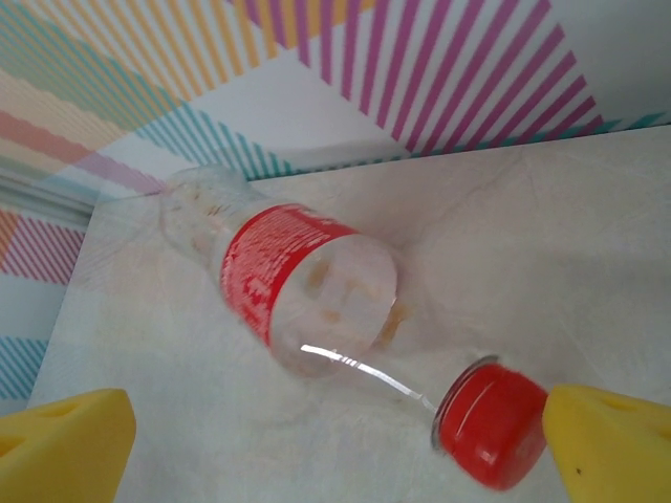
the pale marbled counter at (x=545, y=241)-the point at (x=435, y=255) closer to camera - The pale marbled counter at (x=545, y=241).
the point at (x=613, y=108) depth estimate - 14.2 centimeters.
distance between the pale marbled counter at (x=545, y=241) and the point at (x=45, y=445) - 15.2 centimeters.
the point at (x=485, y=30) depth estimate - 12.5 centimeters.
